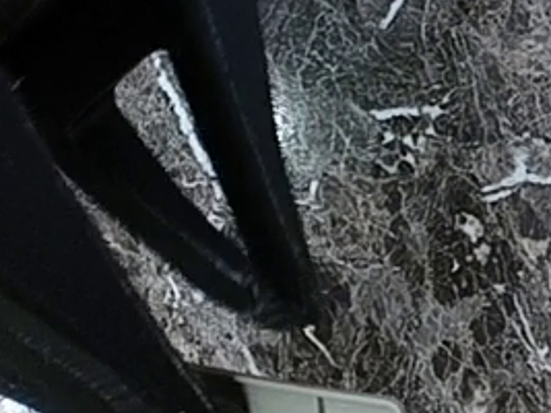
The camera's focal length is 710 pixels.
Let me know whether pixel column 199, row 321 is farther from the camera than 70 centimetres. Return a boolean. false
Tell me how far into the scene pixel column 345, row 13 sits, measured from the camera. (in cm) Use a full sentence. From the viewpoint of this photo, pixel column 345, row 13 is 38.9 centimetres away.
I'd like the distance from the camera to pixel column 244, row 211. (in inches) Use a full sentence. The distance between the lens and pixel column 244, row 211 is 4.8 inches.
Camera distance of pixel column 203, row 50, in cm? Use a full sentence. From the lens, pixel column 203, row 50 is about 10.9 centimetres away.
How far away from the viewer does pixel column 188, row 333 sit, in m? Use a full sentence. The distance between the lens and pixel column 188, row 333 is 0.336 metres.
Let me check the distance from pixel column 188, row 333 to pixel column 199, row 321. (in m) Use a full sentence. The straight-line distance between pixel column 188, row 333 and pixel column 199, row 321 is 0.008 metres.
